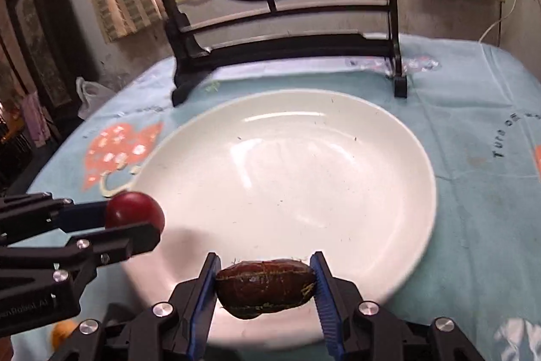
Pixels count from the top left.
farther one between the red fruit at [134, 211] and the wrinkled dark brown fruit at [265, 288]: red fruit
object length the wrinkled dark brown fruit at [265, 288] (mm): 40
